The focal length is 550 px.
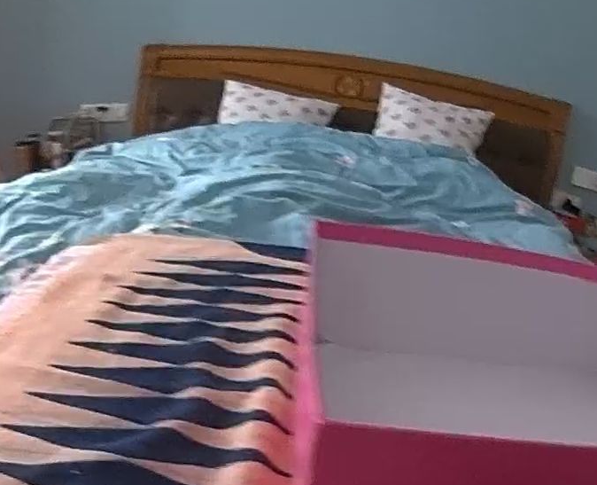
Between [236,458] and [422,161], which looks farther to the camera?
[422,161]

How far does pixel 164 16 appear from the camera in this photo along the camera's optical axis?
2.216 meters

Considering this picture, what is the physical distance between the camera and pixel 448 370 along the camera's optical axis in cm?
41.4

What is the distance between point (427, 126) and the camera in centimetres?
193.5

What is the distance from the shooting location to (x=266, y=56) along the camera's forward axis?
7.059 ft

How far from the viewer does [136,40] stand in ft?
7.404

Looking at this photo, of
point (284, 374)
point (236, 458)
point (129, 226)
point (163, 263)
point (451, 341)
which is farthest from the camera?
point (129, 226)

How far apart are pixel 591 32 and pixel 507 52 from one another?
15.23 inches

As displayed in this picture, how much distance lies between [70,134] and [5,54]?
637mm

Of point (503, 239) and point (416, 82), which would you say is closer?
point (503, 239)

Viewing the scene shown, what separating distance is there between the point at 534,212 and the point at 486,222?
241 millimetres

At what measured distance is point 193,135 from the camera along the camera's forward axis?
1864mm

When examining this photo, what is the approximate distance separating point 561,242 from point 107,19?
2059 mm

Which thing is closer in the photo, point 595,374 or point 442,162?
point 595,374

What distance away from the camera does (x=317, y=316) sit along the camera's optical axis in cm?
42.4

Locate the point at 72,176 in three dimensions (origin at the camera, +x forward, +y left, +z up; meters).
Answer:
(1.350, 0.585, 0.206)

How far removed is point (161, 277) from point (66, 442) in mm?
265

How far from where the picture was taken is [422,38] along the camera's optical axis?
210.0 cm

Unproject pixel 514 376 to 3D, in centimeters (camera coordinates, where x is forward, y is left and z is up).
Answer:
(41.7, -17.8, -10.5)

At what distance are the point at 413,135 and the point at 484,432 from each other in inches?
67.16

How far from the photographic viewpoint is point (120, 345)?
41.5 centimetres

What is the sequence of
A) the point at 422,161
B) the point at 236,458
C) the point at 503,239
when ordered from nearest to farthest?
the point at 236,458 < the point at 503,239 < the point at 422,161

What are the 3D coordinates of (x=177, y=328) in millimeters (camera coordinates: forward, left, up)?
(446, 101, -68)
